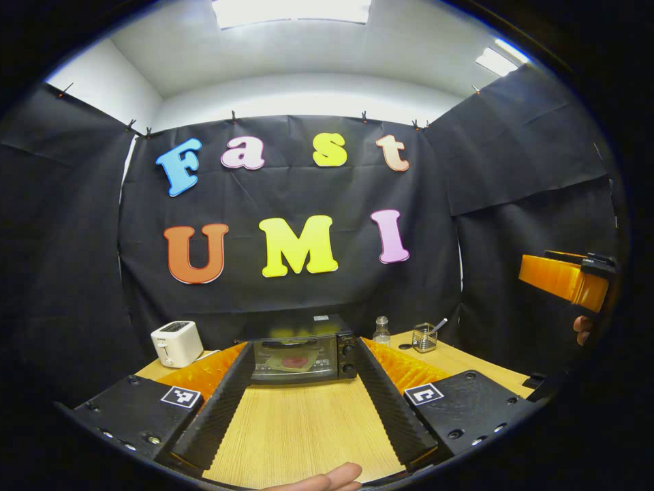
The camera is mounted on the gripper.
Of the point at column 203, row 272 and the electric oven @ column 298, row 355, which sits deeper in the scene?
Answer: point at column 203, row 272
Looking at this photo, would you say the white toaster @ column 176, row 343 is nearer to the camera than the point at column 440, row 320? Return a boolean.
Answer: true
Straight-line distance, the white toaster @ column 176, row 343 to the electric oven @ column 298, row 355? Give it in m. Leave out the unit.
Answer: 0.405
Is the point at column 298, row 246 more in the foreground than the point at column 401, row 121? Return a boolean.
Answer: true
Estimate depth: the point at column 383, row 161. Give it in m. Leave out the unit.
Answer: 1.071
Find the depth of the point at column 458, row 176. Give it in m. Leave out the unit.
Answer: 0.975
